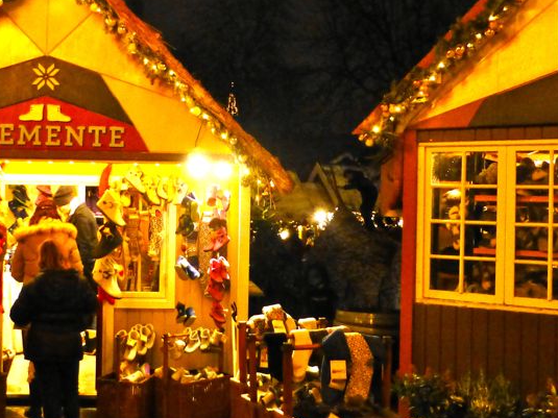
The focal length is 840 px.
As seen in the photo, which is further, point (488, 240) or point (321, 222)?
point (321, 222)

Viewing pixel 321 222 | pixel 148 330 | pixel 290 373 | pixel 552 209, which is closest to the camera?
pixel 290 373

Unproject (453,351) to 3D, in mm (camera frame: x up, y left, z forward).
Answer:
(-1207, -1463, 7330)

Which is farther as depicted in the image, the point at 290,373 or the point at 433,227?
the point at 433,227

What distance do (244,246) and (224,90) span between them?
32744 mm

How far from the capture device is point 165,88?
786 centimetres

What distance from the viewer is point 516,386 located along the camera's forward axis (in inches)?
278

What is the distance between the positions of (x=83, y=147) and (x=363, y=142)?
8.42ft

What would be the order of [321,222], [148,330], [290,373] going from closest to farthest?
1. [290,373]
2. [148,330]
3. [321,222]

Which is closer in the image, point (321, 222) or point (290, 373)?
point (290, 373)

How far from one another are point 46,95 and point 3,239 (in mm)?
1492

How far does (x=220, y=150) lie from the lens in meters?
7.85

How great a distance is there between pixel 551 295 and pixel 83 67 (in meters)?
4.59

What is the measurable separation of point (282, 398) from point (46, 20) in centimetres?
448

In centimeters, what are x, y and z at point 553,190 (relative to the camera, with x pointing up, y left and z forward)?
(15, -217, 695)

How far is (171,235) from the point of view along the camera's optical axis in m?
8.77

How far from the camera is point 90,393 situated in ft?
28.2

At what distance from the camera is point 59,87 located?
776 cm

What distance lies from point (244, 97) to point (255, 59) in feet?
6.03

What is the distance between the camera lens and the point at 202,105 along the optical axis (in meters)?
7.69

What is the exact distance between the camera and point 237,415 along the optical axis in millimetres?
5492

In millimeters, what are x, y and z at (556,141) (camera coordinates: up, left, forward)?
(540, -2184, 6887)

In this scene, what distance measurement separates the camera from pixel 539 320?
6.98 metres
